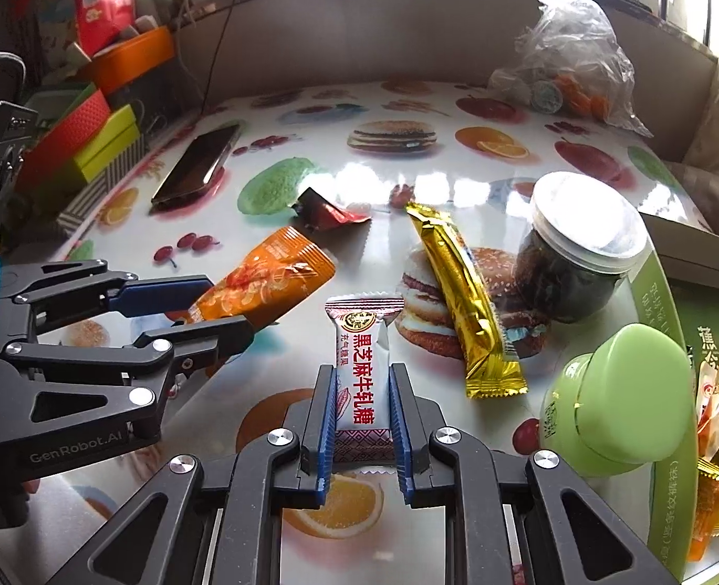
Q1. How far into the scene is pixel 321,395, counting from the camera, in cm?
A1. 10.0

Q2. What's the camera depth reading for pixel 546,334, in cm?
A2. 15.8

Q3. Pixel 229,440 and pixel 420,190: distance, in cm?
A3. 21.9

